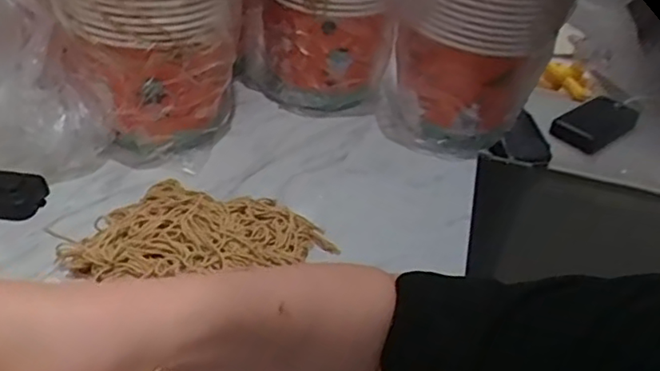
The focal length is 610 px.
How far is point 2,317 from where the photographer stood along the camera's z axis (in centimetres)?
21.4

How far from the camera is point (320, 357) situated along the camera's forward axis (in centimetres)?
36.1

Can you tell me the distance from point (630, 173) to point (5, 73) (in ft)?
2.58

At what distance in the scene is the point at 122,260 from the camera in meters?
0.46

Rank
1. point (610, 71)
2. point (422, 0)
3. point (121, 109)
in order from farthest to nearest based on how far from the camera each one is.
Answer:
point (610, 71)
point (422, 0)
point (121, 109)

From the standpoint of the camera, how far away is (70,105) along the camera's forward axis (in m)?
0.60

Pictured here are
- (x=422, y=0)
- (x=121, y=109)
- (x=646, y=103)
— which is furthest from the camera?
(x=646, y=103)

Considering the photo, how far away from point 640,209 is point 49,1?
779mm

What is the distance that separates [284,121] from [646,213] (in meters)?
0.52

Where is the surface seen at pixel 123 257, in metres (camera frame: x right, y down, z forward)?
(-0.156, 0.055, 0.460)

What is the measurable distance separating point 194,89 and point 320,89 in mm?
160

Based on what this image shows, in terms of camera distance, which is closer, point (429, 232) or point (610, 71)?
point (429, 232)

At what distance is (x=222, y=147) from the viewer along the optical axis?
26.90 inches

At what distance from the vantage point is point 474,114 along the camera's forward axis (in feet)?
2.23

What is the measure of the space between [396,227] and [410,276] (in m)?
0.18

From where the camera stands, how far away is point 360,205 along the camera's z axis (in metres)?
0.62

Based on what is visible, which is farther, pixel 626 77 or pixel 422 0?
pixel 626 77

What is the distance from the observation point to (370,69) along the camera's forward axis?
0.71 meters

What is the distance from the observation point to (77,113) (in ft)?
1.92

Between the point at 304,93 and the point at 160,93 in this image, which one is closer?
the point at 160,93

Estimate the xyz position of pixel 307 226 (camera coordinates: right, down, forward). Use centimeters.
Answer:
(-2.1, 3.8, 56.3)

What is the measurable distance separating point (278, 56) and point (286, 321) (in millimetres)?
460

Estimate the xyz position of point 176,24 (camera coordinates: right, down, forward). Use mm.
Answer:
(-139, -146, 552)
